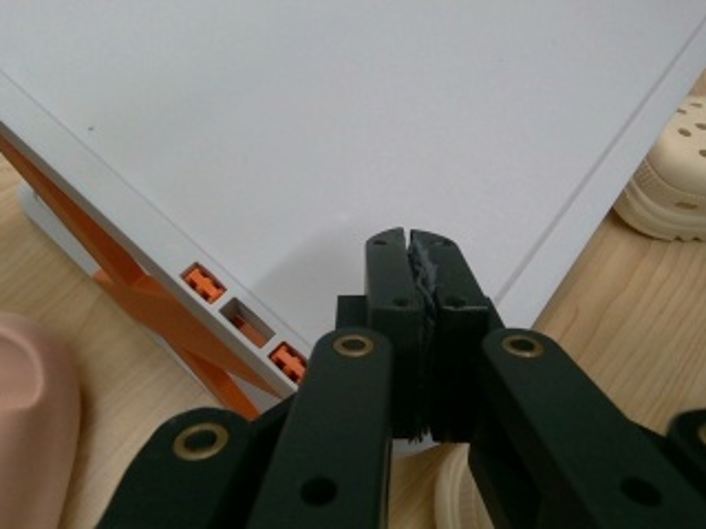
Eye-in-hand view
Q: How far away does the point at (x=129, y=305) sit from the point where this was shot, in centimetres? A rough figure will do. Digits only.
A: 23
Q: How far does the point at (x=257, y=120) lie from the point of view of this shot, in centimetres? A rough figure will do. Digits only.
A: 13
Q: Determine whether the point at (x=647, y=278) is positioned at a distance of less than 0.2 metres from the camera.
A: No.
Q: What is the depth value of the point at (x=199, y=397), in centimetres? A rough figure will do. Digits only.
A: 26
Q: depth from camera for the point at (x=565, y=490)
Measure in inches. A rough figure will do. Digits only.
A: 2
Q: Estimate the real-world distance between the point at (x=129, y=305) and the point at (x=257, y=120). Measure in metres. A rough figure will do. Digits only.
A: 0.14
